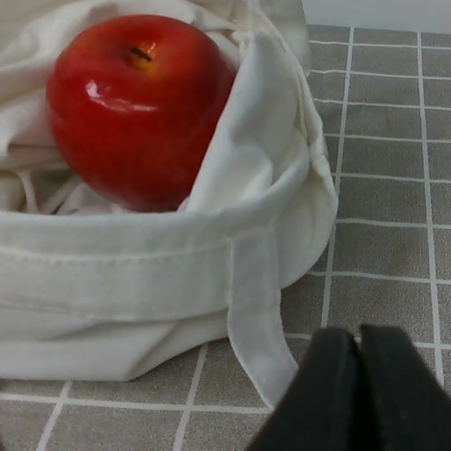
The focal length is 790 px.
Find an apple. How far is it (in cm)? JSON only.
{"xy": [137, 108], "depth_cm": 30.6}
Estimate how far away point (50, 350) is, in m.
0.303
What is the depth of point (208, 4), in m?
0.359
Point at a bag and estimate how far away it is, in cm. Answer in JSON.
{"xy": [45, 280], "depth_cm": 26.8}
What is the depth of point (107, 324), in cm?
29.4
